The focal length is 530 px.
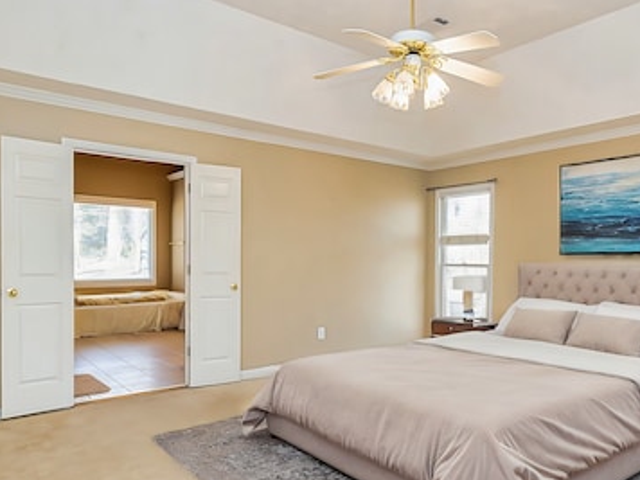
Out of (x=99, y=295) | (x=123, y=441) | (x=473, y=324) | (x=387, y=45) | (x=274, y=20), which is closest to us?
(x=387, y=45)

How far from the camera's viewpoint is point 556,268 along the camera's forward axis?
5.25 meters

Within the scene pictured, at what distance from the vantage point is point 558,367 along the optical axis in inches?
126

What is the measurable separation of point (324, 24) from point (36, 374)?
3.64 meters

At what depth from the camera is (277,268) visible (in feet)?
18.7

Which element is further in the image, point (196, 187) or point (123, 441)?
point (196, 187)

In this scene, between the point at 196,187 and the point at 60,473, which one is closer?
the point at 60,473

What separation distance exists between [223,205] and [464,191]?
304 centimetres

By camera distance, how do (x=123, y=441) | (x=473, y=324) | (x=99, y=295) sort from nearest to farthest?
1. (x=123, y=441)
2. (x=473, y=324)
3. (x=99, y=295)

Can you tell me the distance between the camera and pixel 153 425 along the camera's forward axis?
4.04 m

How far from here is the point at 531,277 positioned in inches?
216

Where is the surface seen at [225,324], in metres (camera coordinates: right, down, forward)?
(-0.91, 0.85, 5.30)

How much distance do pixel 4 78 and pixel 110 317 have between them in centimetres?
492

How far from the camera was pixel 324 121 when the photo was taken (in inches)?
216

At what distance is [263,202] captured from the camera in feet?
18.5

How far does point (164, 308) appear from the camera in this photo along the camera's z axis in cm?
894

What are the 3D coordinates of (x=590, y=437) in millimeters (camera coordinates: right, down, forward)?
(1347, 983, 2453)

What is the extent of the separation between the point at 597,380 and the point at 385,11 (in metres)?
3.04

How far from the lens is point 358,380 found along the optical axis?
299cm

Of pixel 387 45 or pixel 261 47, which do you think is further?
pixel 261 47

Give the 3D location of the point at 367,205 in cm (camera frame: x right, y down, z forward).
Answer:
(60, -41, 641)

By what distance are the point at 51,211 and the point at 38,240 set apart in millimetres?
247

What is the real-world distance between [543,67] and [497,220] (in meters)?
1.92
